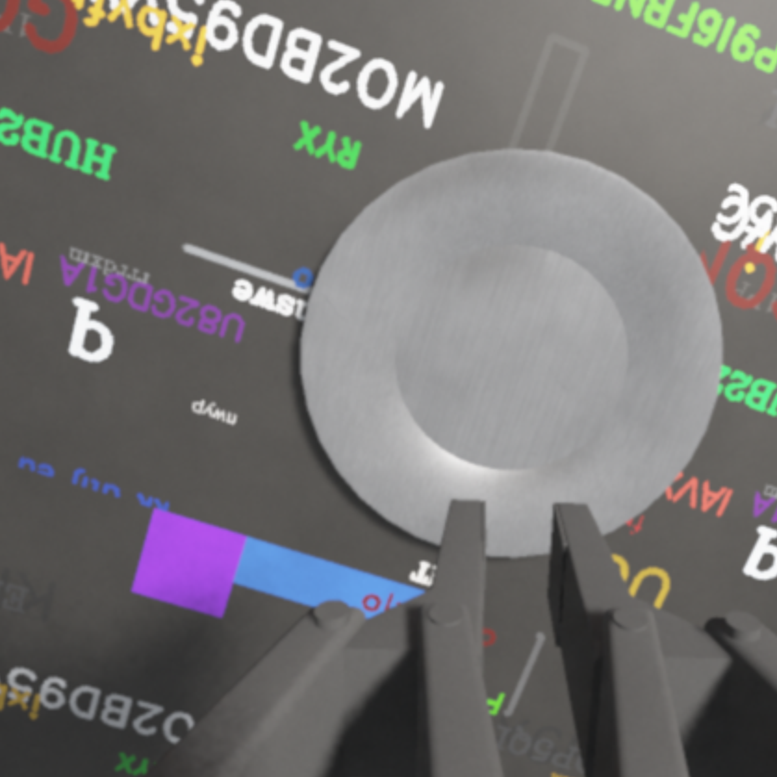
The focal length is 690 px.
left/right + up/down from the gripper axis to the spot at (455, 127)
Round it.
Left: 2 centimeters, then up: 10 centimeters.
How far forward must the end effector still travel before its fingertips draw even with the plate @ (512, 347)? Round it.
22 centimeters.
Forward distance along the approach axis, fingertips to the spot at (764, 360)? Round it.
23 centimeters.
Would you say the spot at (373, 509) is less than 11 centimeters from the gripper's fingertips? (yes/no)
No.
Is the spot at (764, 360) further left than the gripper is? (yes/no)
No.
